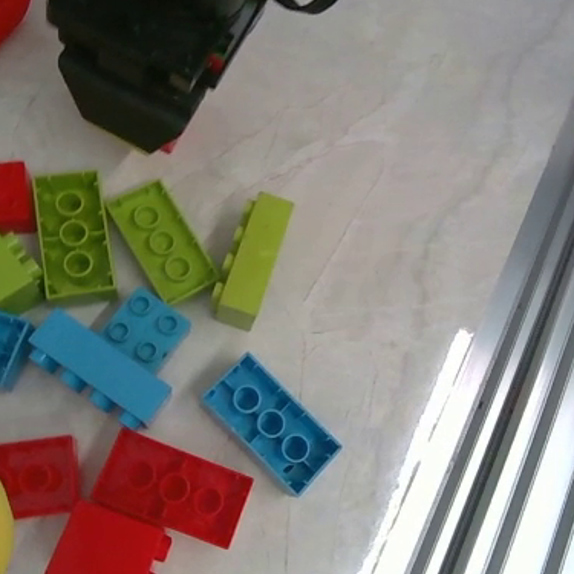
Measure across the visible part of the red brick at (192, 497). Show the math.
Physical span ~ 6.3 cm
Edges: (106, 464), (240, 515)
Span in pixels = sqrt((240 - 106)**2 + (515 - 464)**2) = 143 px
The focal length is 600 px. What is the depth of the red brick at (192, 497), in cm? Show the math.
Distance from the camera = focal length * physical span / span in pixels = 600 * 6.3 / 143 = 26.4 cm
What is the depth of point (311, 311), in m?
0.324
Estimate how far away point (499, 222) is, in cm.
36.9
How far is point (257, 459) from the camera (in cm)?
27.6
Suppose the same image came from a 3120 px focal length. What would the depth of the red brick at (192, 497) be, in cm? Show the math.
Distance from the camera = focal length * physical span / span in pixels = 3120 * 6.3 / 143 = 137.5 cm
